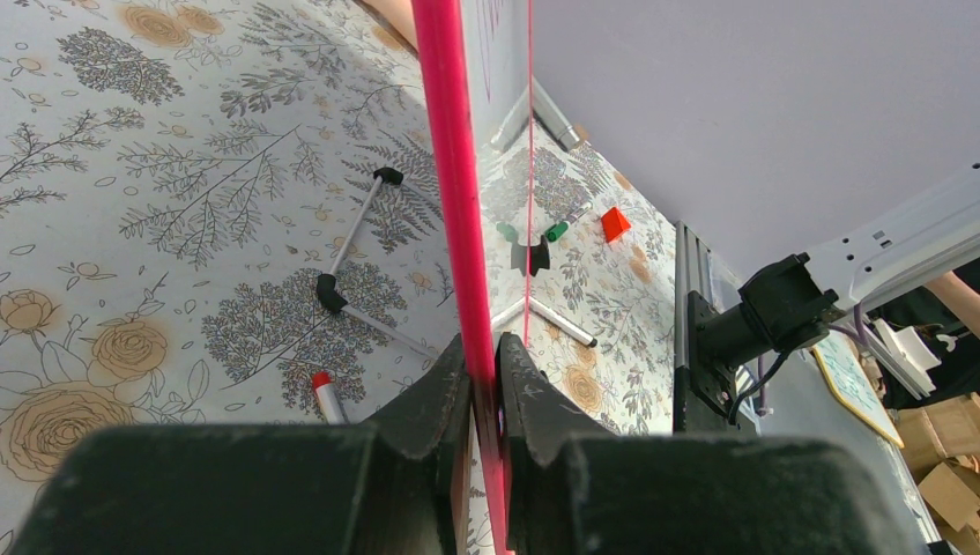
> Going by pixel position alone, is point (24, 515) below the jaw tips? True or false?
True
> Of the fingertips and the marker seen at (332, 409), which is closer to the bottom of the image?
The marker seen at (332, 409)
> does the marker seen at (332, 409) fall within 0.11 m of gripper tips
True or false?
False
